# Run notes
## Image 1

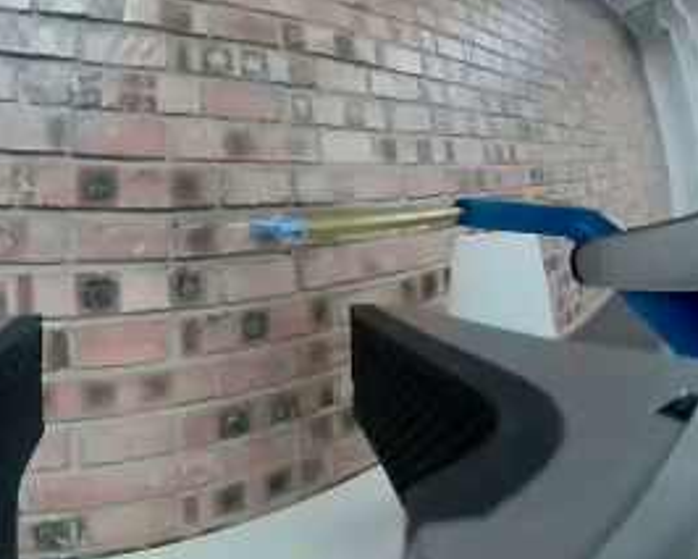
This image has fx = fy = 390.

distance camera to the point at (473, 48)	0.959 m.
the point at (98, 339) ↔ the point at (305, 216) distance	0.326 m.
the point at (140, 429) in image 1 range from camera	0.452 m.
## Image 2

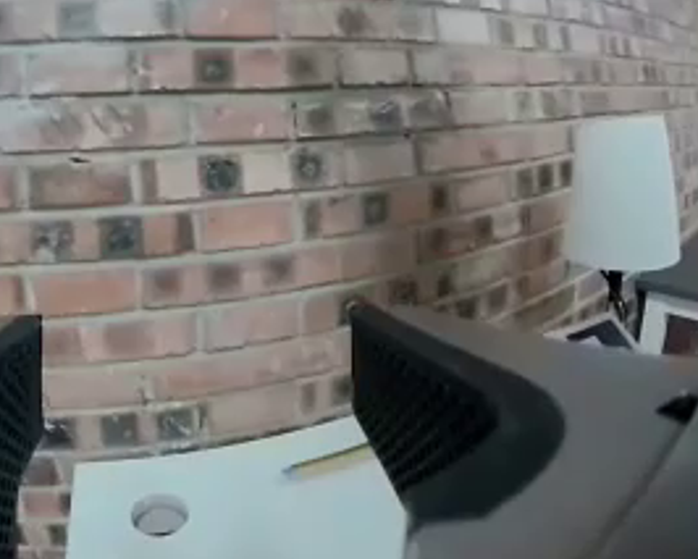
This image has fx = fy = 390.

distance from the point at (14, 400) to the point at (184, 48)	0.401 m.
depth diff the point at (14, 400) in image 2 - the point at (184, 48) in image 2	-0.277 m.
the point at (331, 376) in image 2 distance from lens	0.580 m.
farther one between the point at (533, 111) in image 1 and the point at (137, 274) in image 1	The point at (533, 111) in image 1.
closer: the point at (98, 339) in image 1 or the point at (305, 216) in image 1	The point at (98, 339) in image 1.
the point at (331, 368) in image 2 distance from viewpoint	0.575 m.
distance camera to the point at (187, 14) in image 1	0.421 m.
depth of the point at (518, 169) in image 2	0.669 m.
